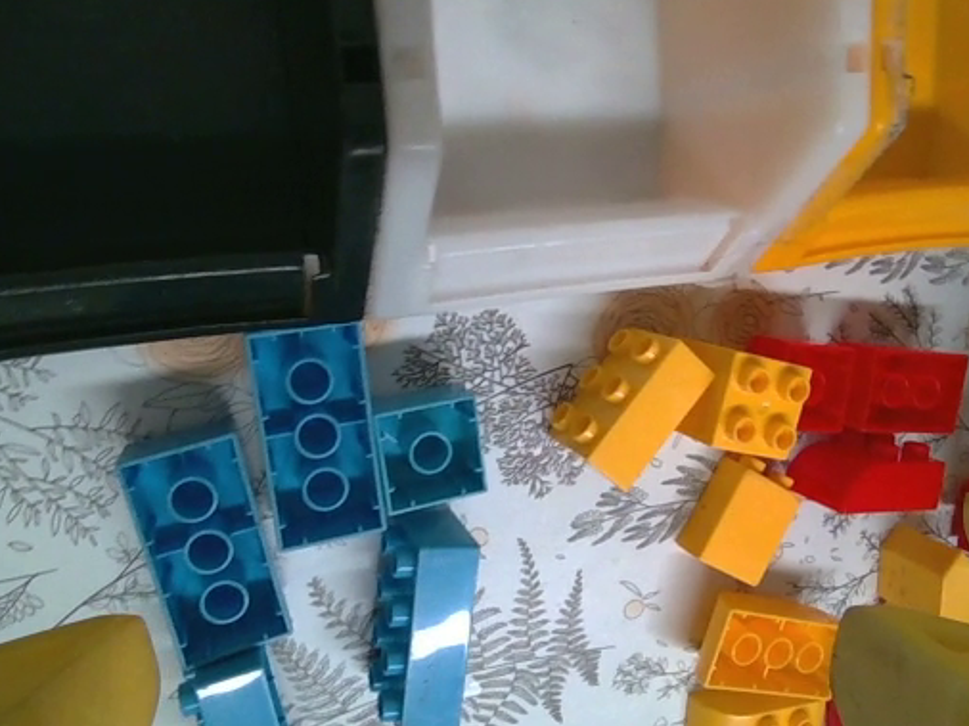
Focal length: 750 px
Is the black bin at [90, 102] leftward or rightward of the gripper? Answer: My answer: left.
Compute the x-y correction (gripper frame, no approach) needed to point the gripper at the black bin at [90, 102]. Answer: The gripper should go 10.5 cm left and 5.0 cm up.
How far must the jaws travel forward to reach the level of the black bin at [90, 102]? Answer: I'd say 13.7 cm.
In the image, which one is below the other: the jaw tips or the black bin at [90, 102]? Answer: In the image, the jaw tips are below the black bin at [90, 102].
